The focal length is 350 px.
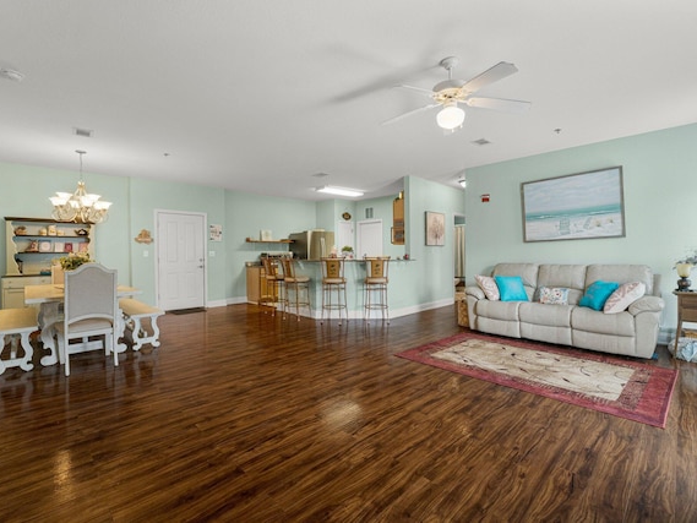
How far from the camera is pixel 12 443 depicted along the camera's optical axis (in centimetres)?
214

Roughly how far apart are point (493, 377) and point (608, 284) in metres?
2.12

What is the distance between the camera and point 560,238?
5060 millimetres

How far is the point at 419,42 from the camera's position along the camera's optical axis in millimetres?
2452

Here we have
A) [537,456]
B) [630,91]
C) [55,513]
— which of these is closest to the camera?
[55,513]

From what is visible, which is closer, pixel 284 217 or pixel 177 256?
pixel 177 256

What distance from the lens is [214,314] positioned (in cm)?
679

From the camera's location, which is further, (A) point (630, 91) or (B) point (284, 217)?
(B) point (284, 217)

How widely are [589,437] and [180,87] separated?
4.11 meters

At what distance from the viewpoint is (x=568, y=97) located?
3365 millimetres

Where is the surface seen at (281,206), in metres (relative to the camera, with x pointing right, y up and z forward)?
(-1.77, 1.44, 9.06)

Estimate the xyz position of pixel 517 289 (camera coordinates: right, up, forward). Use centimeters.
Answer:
(235, -39, 486)

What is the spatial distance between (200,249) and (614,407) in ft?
23.8

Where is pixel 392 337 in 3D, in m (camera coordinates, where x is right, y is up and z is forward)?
(0.61, -1.06, 4.84)

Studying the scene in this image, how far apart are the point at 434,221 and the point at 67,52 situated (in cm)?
616

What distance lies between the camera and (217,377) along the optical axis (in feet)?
10.8

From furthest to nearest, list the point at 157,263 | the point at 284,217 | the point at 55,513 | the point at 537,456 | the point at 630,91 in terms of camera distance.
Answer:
1. the point at 284,217
2. the point at 157,263
3. the point at 630,91
4. the point at 537,456
5. the point at 55,513

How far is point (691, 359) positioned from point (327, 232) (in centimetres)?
704

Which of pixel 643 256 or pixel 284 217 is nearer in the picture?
pixel 643 256

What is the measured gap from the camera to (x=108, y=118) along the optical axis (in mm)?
3676

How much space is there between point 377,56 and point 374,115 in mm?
1125

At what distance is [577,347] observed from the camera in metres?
4.18

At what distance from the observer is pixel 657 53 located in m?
2.64
